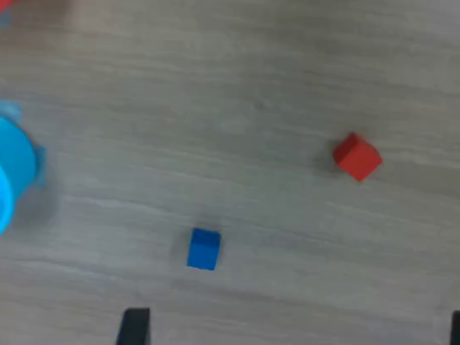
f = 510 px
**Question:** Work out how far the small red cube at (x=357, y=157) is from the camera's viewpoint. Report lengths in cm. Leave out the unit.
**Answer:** 41.3

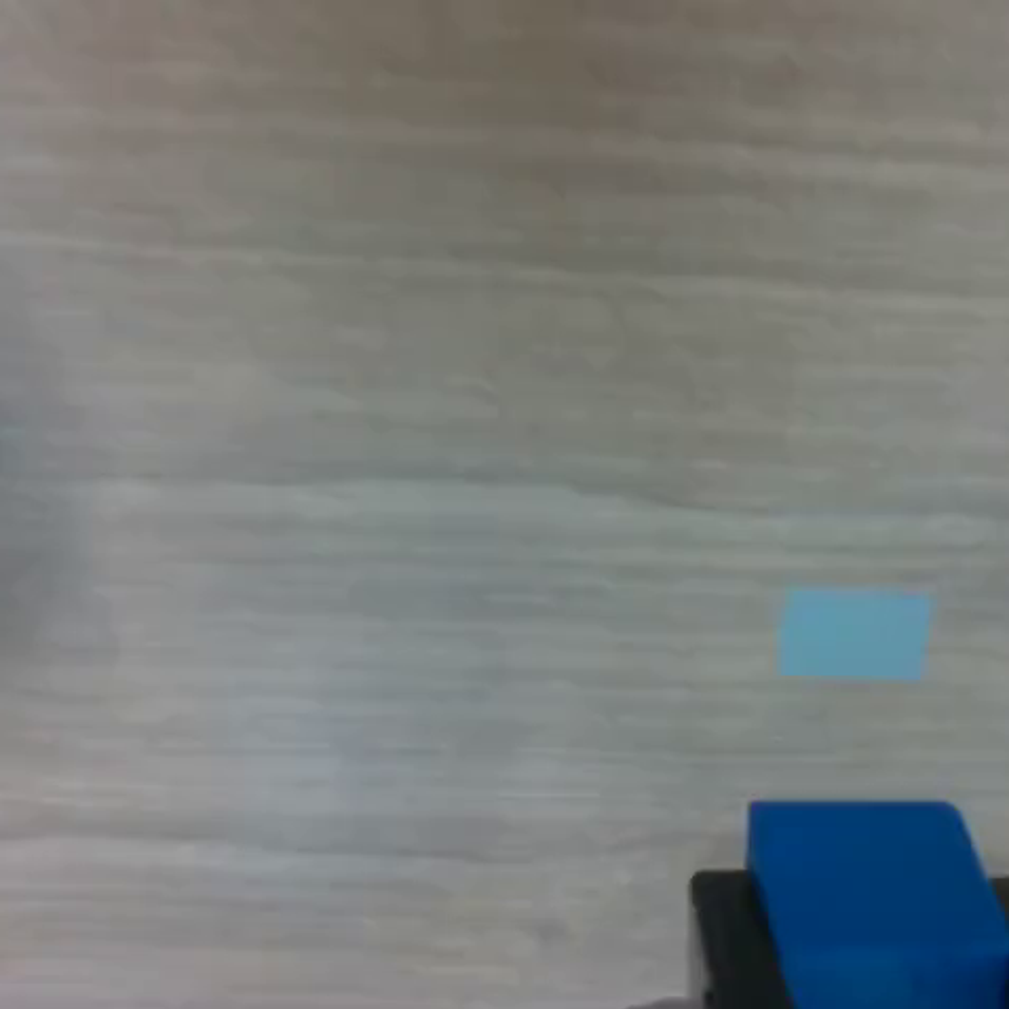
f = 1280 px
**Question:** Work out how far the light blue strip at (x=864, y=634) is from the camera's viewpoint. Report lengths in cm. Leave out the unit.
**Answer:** 24.2

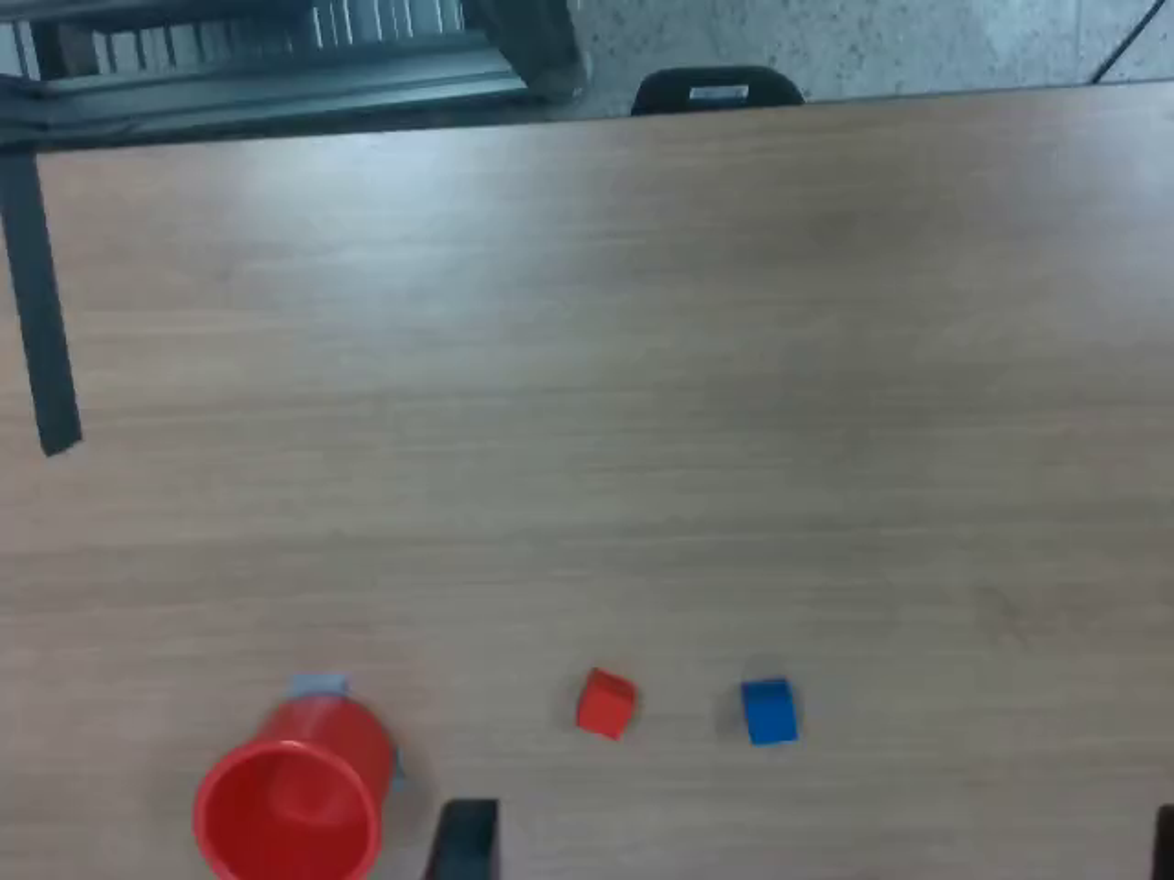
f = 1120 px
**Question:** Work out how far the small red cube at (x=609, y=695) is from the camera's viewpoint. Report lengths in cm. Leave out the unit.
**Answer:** 60.1

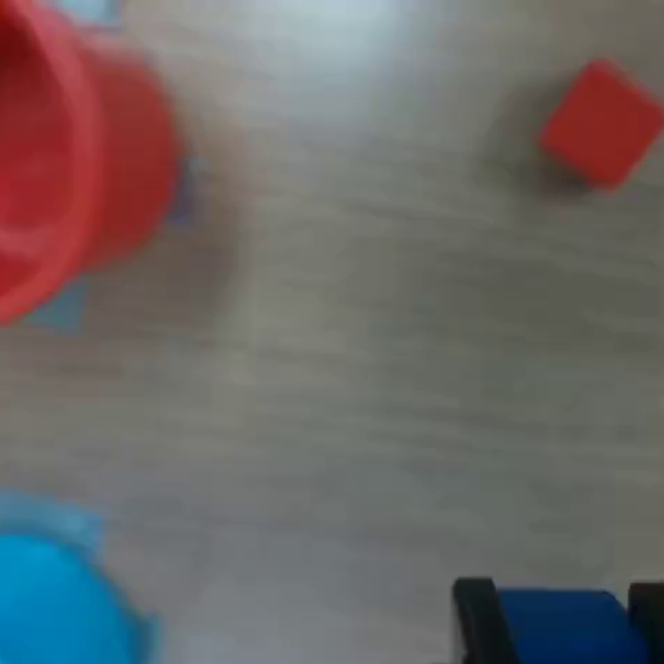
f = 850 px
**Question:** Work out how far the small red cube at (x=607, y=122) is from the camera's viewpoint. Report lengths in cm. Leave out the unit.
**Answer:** 22.7

